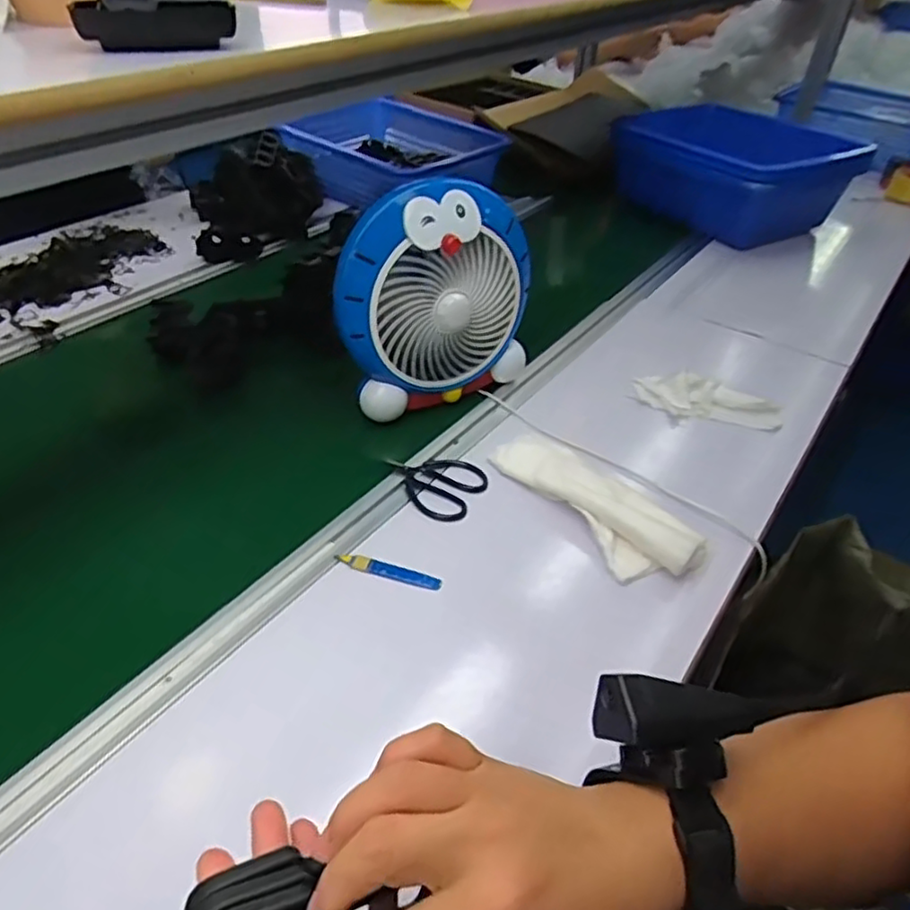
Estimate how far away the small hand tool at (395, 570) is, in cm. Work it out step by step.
Edge pixels: (336, 556), (441, 586)
Actual size across the line of sight ≈ 9.9 cm
Apparent size = √((441 − 336)² + (586 − 556)²) = 109 px
Focal length ≈ 670 px
Depth = focal length × actual size ÷ apparent size = 670 × 9.9 ÷ 109 = 60.9 cm
